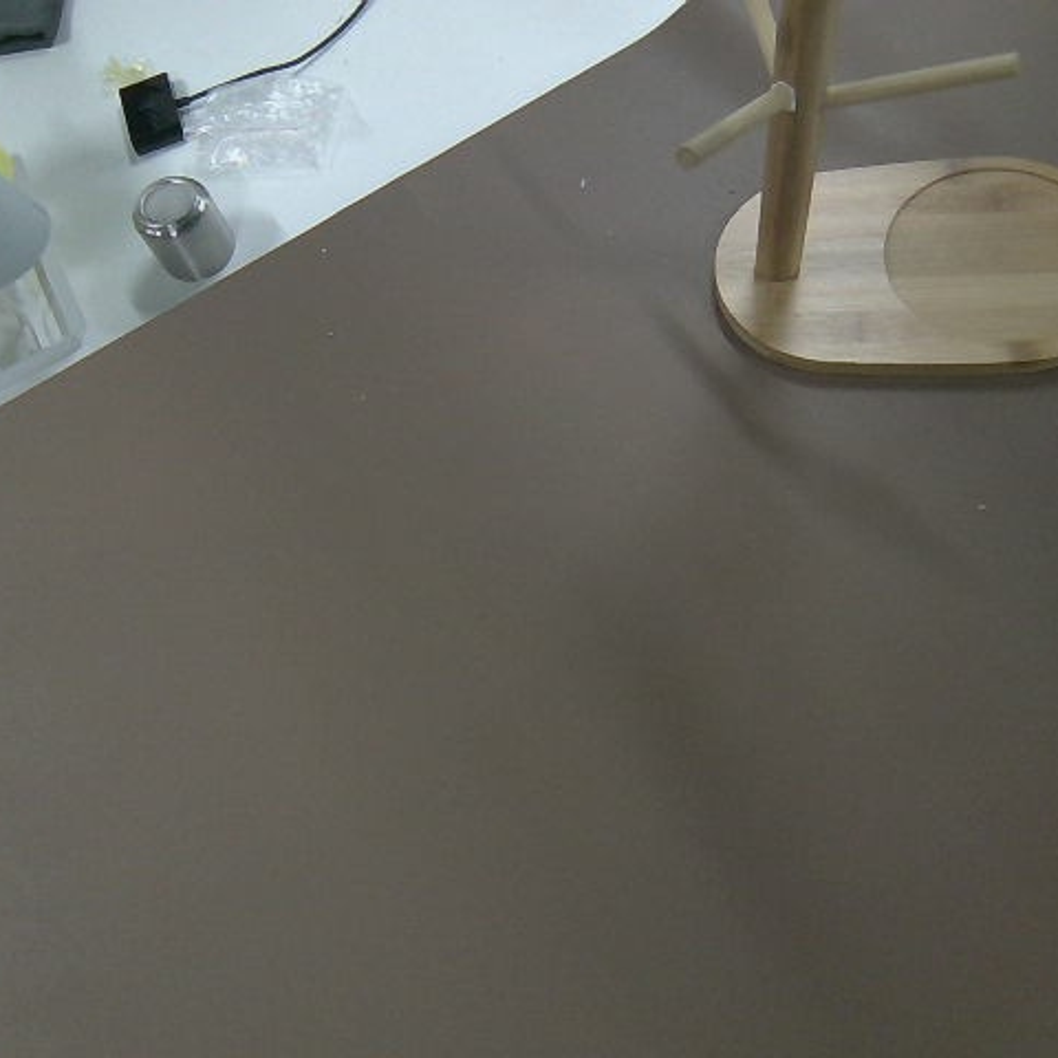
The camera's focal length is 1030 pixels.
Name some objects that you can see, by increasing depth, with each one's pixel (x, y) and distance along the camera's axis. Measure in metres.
1. silver metal cylinder: [179, 221], 0.710 m
2. clear plastic bag: [287, 120], 0.809 m
3. black power adapter: [153, 117], 0.820 m

